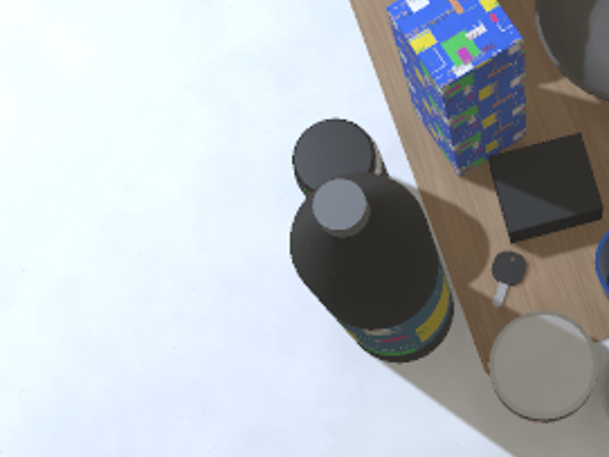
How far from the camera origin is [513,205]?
3.059 feet

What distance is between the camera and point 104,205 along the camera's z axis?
3.411 ft

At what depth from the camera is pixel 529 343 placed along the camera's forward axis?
0.904 metres

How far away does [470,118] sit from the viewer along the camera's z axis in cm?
87.5

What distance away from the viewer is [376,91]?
1.022m

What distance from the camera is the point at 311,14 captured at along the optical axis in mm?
1052

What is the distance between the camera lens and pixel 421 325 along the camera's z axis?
2.778ft

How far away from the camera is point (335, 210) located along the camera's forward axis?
2.209ft
